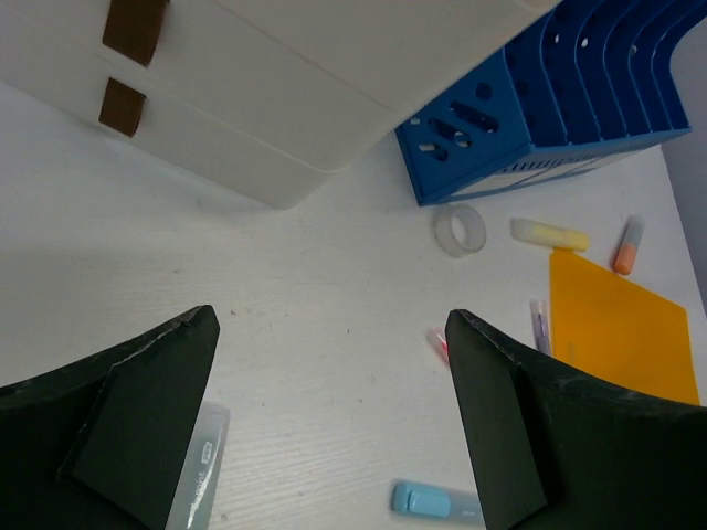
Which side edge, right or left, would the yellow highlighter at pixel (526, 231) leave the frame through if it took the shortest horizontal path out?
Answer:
Right
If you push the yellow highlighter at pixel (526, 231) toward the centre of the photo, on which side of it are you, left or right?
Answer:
Right
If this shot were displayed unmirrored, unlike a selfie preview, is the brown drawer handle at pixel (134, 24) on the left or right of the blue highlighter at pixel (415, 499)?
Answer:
Left
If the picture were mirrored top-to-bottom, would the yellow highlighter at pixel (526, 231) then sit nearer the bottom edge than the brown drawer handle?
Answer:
No
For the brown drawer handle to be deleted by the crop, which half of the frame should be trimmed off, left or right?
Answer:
Left
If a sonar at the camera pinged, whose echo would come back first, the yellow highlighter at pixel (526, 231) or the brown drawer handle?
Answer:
The brown drawer handle
